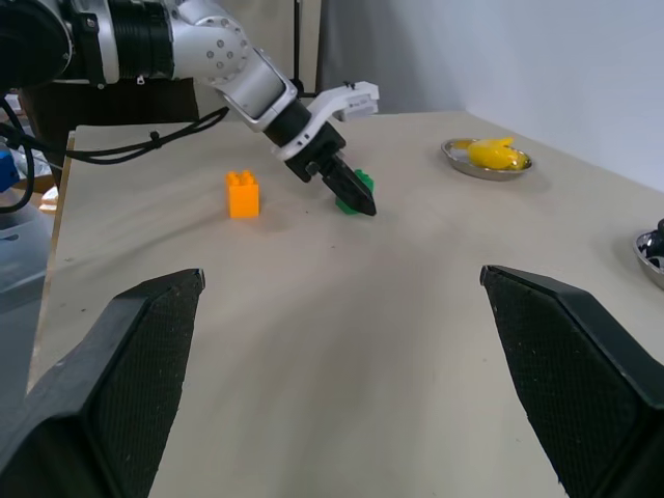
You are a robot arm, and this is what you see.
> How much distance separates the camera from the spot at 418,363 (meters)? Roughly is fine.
About 0.28 m.
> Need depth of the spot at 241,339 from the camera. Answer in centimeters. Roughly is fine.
About 29 cm.
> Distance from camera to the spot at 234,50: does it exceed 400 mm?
No.
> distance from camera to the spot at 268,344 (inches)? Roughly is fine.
About 11 in.
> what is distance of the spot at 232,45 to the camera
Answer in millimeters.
About 344 mm.
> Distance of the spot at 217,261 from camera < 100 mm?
No.
